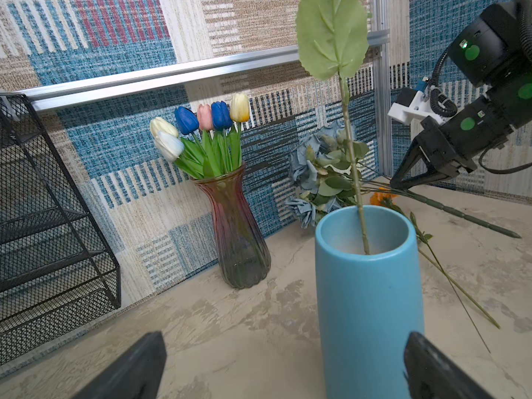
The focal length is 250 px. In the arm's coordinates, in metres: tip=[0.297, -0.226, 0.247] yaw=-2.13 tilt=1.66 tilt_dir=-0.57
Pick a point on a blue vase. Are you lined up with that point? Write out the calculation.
Blue vase: at (368, 286)
Spot straight below the gripper: below the image
Gap right in the image ≈ 0.049 m
Gap up in the image ≈ 0.061 m
Image right, in the arm's axes = (cos(yaw), sin(yaw)) = (cos(-2.13), sin(-2.13)) = (-0.531, -0.848)
Image up, in the arm's axes = (-sin(yaw), cos(yaw)) = (0.848, -0.531)
Move = gap right × image right + gap up × image up = 0.049 × (-0.531, -0.848) + 0.061 × (0.848, -0.531) = (0.026, -0.074) m
New position = tip + move = (0.297, -0.226) + (0.026, -0.074) = (0.323, -0.300) m
Length of the move = √(0.026² + (-0.074)²) = 0.078 m
Lined up (within 0.02 m)? 0.078 ≥ 0.02, so no
